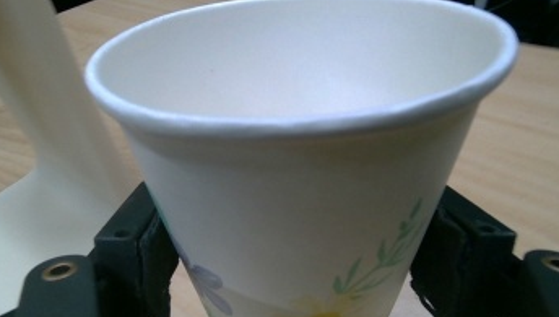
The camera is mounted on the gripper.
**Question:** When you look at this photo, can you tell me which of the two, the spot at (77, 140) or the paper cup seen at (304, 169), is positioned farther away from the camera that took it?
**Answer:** The spot at (77, 140)

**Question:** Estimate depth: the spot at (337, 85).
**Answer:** About 0.096 m

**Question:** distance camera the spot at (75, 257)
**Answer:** About 0.065 m

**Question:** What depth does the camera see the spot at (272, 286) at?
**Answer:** About 0.061 m

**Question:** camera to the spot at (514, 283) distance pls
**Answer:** About 0.068 m

